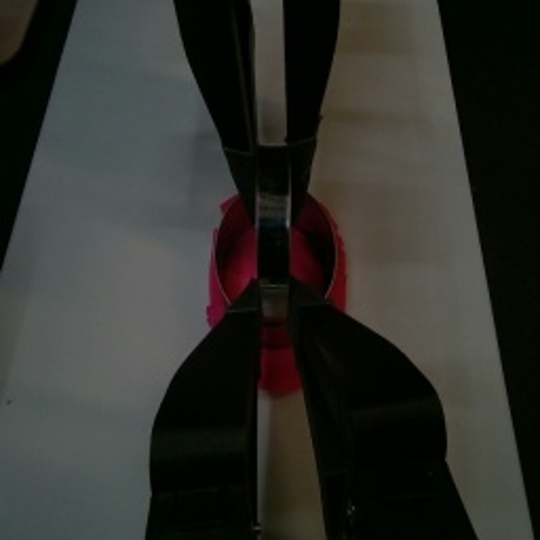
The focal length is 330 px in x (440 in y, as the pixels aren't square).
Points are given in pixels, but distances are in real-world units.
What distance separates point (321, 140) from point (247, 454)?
139mm

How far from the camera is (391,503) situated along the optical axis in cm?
6.7

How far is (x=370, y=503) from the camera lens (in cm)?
6.7

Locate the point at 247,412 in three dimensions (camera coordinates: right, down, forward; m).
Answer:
(-0.006, 0.024, 0.075)

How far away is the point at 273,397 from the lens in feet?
0.48

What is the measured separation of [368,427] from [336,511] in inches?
1.58

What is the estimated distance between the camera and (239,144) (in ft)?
0.40

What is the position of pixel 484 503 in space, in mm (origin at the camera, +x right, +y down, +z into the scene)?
(93, 75, 143)

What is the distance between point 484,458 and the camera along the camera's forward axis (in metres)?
0.15

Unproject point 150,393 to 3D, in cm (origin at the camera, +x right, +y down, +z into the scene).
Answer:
(-5.4, 4.0, 14.6)

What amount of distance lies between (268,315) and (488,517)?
12.0 centimetres

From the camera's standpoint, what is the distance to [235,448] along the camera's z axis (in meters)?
0.07

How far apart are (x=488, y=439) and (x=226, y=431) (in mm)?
137

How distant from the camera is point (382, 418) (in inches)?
2.85

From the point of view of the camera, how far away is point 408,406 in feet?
0.24

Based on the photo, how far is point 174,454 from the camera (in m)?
0.07

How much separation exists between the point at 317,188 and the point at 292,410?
8.4cm
